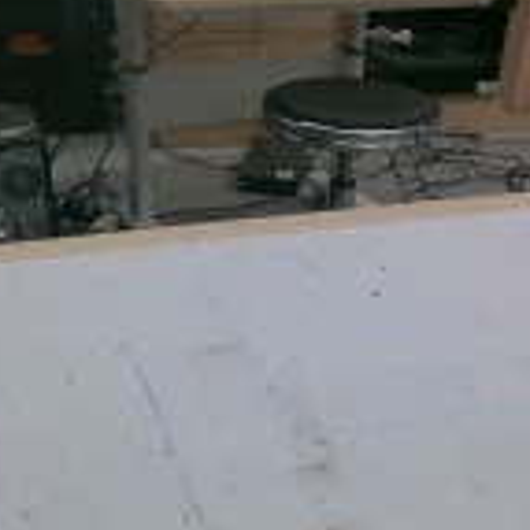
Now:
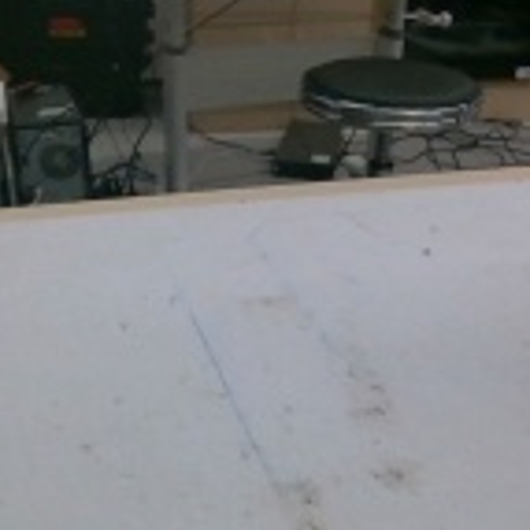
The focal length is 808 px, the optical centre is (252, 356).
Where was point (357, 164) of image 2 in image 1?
[321, 180]
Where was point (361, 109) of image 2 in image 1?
[321, 129]
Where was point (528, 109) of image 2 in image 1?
[489, 122]
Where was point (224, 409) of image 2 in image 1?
[166, 468]
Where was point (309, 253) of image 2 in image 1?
[258, 297]
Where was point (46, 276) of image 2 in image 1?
out of view
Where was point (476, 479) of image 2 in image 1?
out of view
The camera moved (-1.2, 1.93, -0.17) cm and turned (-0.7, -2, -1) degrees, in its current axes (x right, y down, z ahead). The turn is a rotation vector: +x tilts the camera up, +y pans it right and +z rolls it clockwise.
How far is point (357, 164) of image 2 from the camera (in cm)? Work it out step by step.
In image 1: (321, 180)
Lens distortion: small
Without the rotation = (321, 180) rotated by (0.7, 2, 1) degrees = (353, 170)
Disparity in y = 170 - 164 = 6 px, too small to triangulate
Estimated depth ~ 228.6 cm
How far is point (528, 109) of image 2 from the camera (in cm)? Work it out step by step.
In image 1: (489, 122)
Lens distortion: small
Without the rotation = (489, 122) rotated by (0.7, 2, 1) degrees = (525, 113)
Disparity in y = 113 - 109 = 4 px, too small to triangulate
Estimated depth ~ 288.6 cm
